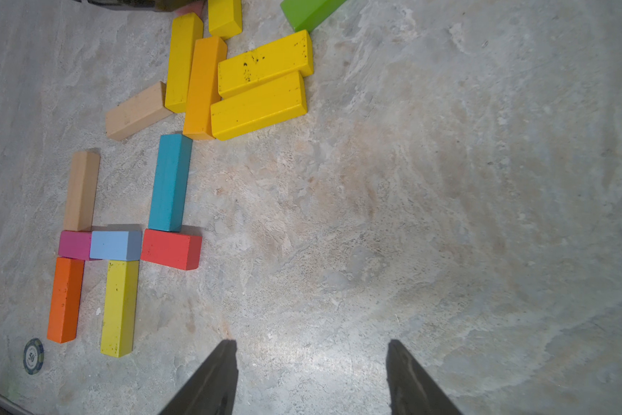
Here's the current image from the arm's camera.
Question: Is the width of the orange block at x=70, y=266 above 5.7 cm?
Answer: no

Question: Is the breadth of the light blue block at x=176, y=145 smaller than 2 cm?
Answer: no

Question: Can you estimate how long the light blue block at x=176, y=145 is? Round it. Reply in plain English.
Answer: The estimated length of the light blue block at x=176, y=145 is 9 cm.

